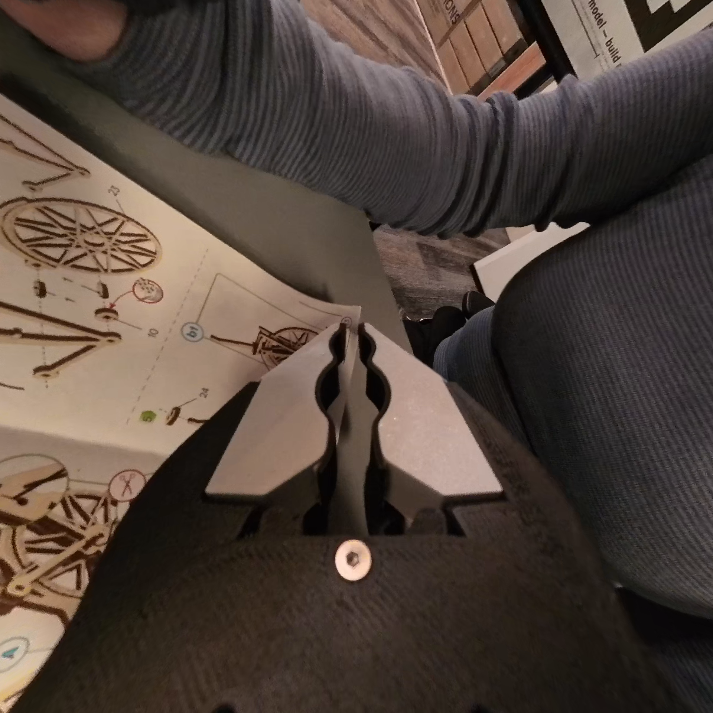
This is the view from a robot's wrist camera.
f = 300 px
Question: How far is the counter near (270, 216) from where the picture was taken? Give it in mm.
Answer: 161 millimetres

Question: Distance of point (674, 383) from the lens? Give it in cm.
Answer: 19.9 centimetres

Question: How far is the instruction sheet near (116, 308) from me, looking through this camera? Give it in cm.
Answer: 10.2 centimetres

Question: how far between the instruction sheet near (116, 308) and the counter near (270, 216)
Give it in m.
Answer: 0.091 metres

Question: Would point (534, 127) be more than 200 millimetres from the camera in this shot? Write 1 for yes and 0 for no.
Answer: 1

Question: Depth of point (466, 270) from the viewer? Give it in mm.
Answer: 2209 millimetres

